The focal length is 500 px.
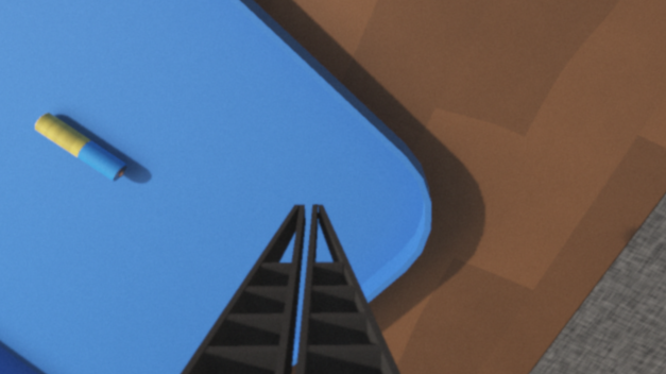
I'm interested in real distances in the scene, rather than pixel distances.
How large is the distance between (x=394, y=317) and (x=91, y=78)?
19.3cm

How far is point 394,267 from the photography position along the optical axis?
239mm

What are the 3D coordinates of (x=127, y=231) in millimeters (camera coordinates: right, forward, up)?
(-109, 263, -23)

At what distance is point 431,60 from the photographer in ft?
0.708

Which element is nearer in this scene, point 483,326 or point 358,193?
point 358,193

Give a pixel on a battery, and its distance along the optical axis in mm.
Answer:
(81, 147), 238 mm

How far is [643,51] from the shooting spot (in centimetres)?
20.4

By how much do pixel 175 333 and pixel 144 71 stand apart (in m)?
0.148

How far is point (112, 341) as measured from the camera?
0.293 metres

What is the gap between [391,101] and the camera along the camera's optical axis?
224mm

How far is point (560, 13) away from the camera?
203 mm

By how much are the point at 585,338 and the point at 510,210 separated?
0.917 m

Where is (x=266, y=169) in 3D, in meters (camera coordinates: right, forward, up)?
(-0.032, 0.241, 0.009)

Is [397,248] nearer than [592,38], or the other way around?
[592,38]

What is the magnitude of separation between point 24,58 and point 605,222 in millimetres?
285

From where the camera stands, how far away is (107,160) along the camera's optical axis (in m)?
0.240

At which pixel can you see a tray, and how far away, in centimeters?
(184, 181), 24.9 centimeters

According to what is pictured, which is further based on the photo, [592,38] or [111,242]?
[111,242]

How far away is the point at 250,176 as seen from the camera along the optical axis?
0.798 ft
